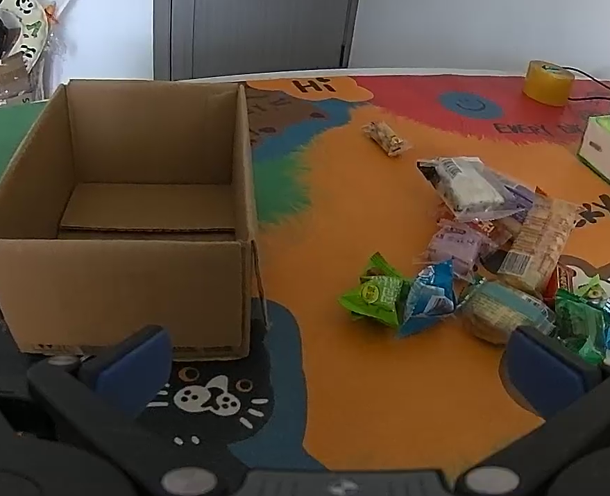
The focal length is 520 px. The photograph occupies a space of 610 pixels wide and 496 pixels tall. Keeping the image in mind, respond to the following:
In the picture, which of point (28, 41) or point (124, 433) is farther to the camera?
point (28, 41)

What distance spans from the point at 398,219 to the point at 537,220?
0.122 meters

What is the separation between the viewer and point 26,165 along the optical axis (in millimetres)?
300

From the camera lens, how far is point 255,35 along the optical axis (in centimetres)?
201.4

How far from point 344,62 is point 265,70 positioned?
371mm

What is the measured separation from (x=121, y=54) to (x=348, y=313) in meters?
1.856

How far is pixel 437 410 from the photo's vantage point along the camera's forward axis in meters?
0.300

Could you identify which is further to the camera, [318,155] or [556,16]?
[556,16]

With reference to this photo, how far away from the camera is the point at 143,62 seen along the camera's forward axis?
1907 mm

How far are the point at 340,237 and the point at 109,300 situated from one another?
0.213m

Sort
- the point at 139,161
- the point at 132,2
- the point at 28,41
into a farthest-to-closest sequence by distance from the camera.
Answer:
the point at 132,2, the point at 28,41, the point at 139,161

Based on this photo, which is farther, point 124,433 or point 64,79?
point 64,79

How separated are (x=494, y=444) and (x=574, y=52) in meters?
1.120

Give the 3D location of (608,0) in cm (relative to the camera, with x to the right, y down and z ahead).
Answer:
(68.8, -55.8, 92.8)

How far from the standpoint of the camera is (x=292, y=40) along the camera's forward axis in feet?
6.867

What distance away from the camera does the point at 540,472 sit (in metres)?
0.062

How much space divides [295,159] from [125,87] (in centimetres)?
19.3

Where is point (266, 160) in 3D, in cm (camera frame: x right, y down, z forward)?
(-3.8, -8.6, 50.5)

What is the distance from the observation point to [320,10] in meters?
2.037

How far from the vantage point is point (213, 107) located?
40.1 cm

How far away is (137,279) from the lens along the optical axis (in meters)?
0.254

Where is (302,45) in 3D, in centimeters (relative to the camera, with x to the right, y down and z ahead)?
(-1.7, -87.6, 212.2)

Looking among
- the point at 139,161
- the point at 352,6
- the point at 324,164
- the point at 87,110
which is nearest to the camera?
the point at 87,110
